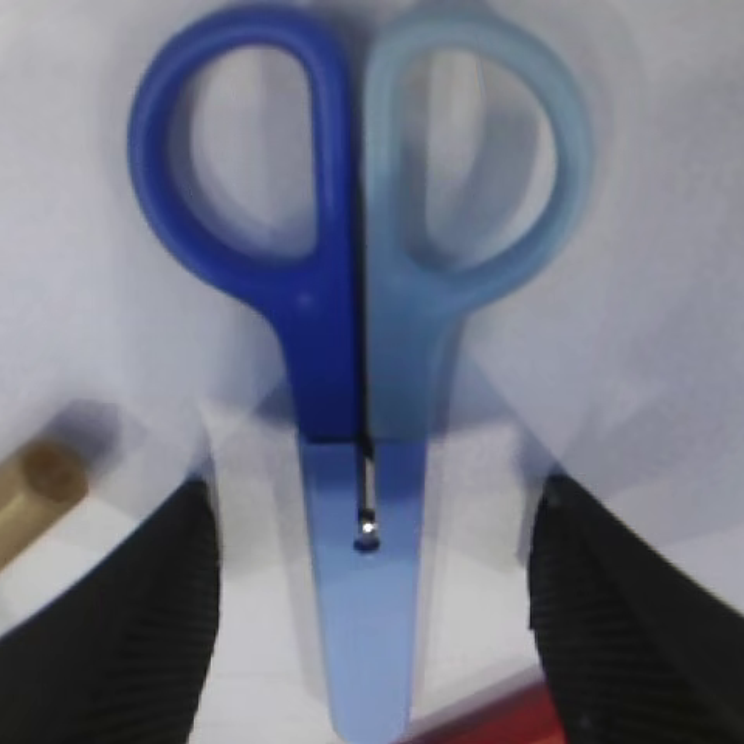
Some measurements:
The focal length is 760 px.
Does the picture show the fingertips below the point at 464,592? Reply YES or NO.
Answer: NO
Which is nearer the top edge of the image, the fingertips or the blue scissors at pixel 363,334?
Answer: the blue scissors at pixel 363,334
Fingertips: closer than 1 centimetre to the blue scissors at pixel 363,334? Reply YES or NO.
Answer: NO
